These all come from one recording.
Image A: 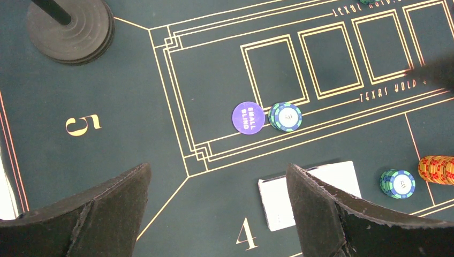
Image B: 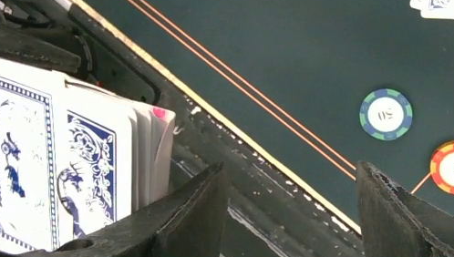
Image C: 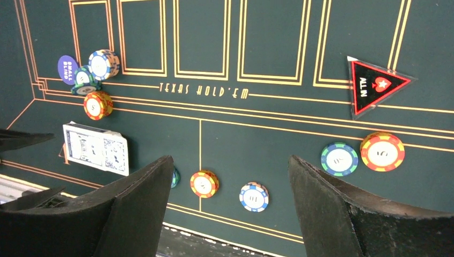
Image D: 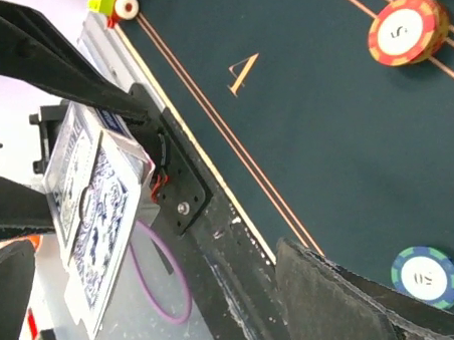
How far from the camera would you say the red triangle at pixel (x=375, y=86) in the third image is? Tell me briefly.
The camera is 23.9 centimeters from the red triangle at pixel (x=375, y=86) in the third image.
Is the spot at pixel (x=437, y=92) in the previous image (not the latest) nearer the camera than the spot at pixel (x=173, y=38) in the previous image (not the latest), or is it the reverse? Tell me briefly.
The spot at pixel (x=437, y=92) in the previous image (not the latest) is nearer.
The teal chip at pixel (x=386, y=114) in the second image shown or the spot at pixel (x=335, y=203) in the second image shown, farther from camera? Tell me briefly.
The spot at pixel (x=335, y=203) in the second image shown is more distant.
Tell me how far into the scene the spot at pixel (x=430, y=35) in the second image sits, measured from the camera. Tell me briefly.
I'd estimate 26.9 centimeters.
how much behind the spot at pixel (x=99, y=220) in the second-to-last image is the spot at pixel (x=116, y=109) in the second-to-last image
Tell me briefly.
I'd say 30.7 centimeters.
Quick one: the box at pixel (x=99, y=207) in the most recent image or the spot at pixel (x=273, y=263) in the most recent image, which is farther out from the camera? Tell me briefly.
The spot at pixel (x=273, y=263) in the most recent image is more distant.
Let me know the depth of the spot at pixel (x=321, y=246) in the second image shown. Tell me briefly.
35.1 centimeters, roughly.
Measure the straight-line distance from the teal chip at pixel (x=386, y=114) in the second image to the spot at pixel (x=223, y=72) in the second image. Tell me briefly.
They're about 14.8 centimeters apart.
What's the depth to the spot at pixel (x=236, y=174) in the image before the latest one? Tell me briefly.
Estimated at 32.9 centimeters.
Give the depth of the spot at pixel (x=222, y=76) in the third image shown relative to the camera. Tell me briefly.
Maybe 30.2 centimeters.
